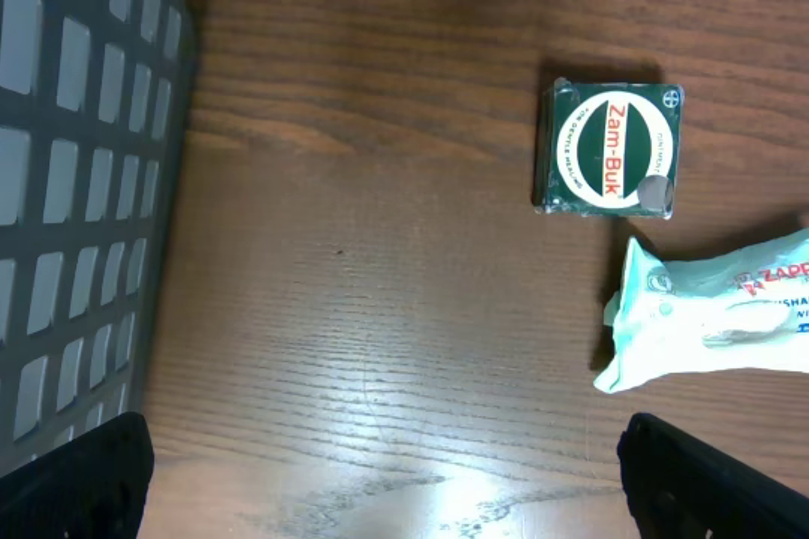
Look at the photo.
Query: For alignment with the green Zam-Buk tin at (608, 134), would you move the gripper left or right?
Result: The lateral correction needed for the green Zam-Buk tin at (608, 134) is to the right.
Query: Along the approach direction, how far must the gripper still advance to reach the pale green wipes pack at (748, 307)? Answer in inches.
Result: In the gripper's forward direction, the gap from the tips to the pale green wipes pack at (748, 307) measures 4.9 in.
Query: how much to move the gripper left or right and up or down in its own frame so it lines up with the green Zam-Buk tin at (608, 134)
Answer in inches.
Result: In the gripper's own frame, pointing the fingers straight at the green Zam-Buk tin at (608, 134) calls for a shift of 4.3 in right and 1.1 in up.
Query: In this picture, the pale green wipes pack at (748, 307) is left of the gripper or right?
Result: Aligning the TCP with the pale green wipes pack at (748, 307) requires a shift to the right.
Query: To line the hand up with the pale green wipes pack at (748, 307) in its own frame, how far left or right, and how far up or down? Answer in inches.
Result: The in-plane displacement from the gripper axis to the pale green wipes pack at (748, 307) amounts to 6.8 in right and 1.7 in down.
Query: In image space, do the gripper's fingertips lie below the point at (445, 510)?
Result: No.
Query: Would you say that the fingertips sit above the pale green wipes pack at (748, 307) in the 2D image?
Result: No.
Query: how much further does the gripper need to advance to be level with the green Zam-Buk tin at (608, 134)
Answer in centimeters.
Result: The remaining forward travel before the fingers are even with the green Zam-Buk tin at (608, 134) is 16.8 cm.
